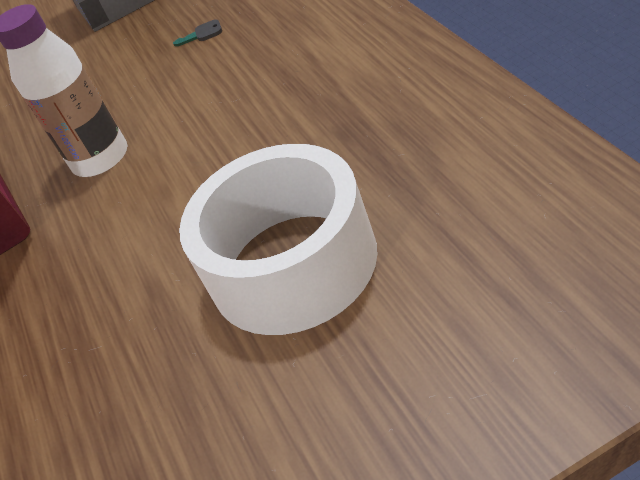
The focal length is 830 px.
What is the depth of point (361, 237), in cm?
43.5
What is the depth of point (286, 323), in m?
0.43
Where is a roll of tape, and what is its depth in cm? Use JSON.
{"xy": [294, 274], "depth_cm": 41.0}
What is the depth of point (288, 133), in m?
0.56
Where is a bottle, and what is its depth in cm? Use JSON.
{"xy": [60, 93], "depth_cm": 54.2}
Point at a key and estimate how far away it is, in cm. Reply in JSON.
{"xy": [201, 33], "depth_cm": 67.8}
